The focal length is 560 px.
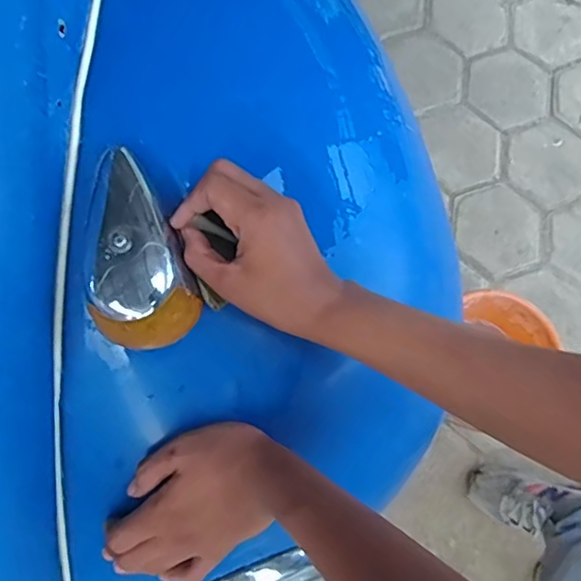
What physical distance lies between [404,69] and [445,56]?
0.109 metres

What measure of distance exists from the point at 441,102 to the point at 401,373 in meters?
1.017

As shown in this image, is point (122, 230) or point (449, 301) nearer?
point (122, 230)

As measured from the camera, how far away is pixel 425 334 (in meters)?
0.355

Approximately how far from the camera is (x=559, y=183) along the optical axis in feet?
3.956

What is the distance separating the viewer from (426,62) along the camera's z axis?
1.243m

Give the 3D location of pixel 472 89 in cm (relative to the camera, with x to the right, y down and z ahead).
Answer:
(40.6, -44.9, 124.9)

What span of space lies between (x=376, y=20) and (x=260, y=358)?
3.548ft

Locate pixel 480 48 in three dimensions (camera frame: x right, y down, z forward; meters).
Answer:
(0.437, -0.558, 1.287)

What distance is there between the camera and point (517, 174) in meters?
1.205

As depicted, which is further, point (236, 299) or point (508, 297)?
point (508, 297)

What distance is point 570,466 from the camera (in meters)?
0.331

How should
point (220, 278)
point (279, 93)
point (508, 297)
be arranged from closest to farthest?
1. point (220, 278)
2. point (279, 93)
3. point (508, 297)

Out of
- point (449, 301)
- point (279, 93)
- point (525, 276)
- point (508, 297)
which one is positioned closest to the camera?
point (449, 301)

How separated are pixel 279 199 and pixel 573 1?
4.361 ft

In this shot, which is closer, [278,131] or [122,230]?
[122,230]

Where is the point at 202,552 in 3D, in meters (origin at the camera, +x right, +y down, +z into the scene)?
(-0.064, 0.192, 0.409)

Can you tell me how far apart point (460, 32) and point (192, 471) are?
124.1 centimetres

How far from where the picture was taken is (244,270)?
361 mm

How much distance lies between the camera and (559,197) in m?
1.200

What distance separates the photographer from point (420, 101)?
1.225m

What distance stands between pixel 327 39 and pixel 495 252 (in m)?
0.751

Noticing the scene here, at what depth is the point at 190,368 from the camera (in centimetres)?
41.0
